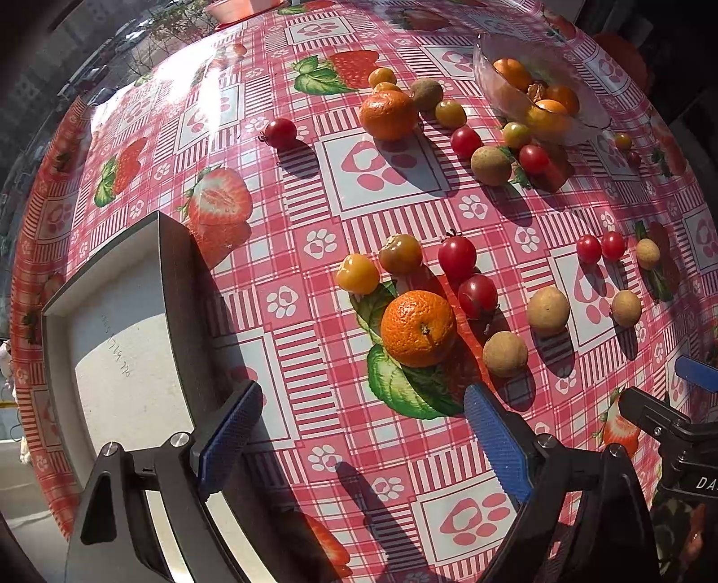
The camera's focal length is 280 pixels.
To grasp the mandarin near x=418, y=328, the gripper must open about 3.5cm.
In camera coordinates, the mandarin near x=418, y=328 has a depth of 12.1cm.
